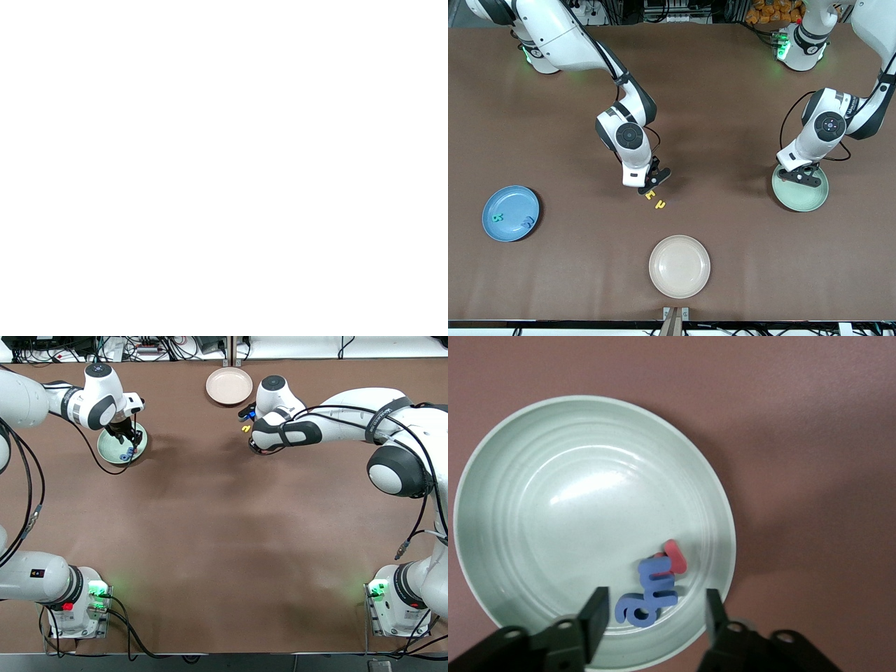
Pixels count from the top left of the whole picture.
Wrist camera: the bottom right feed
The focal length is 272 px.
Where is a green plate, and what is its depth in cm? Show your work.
Pixel: (532, 462)
Endpoints: (467, 464), (725, 596)
Size in the image = √((725 - 467)² + (596 - 464)²) = 290 px
Actual size ≈ 19.5 cm
Distance from the camera = focal length · actual size / size in the image = 272 · 19.5 / 290 = 18.3 cm
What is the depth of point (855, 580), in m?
0.20
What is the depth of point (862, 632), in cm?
21.1
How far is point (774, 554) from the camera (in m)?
0.20
